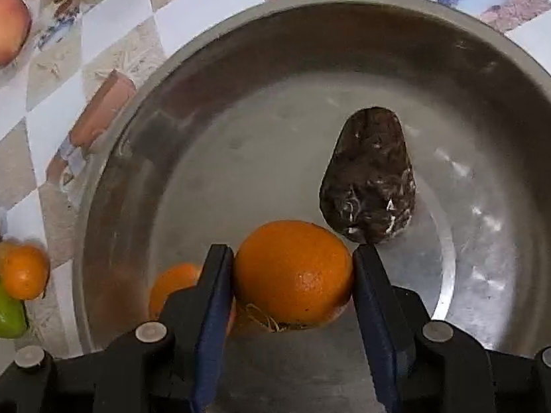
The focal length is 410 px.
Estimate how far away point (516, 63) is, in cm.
13.2
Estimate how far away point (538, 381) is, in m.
0.059
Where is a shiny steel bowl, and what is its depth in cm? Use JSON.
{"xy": [543, 108], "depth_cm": 12.8}
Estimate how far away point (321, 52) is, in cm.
18.5
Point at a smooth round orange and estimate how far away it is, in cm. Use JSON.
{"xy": [292, 272], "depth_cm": 10.4}
